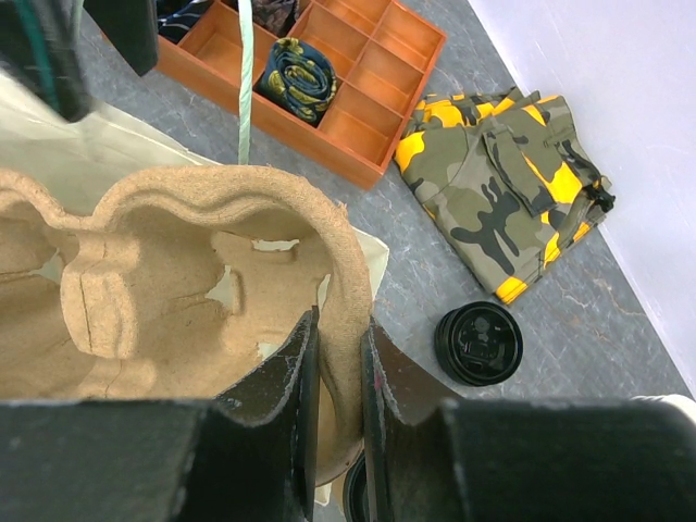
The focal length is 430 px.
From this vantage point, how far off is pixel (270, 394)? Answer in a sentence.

Relative to the camera, pixel (270, 394) sits at a depth of 7.9 cm.

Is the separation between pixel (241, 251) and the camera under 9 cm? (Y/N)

N

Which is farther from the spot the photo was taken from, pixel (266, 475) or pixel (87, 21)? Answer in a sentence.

Between pixel (87, 21) and pixel (266, 475), the one that lies farther from the camera is pixel (87, 21).

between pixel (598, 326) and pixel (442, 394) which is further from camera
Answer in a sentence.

When pixel (598, 326) and pixel (442, 394) are compared by camera distance, the farther is pixel (598, 326).

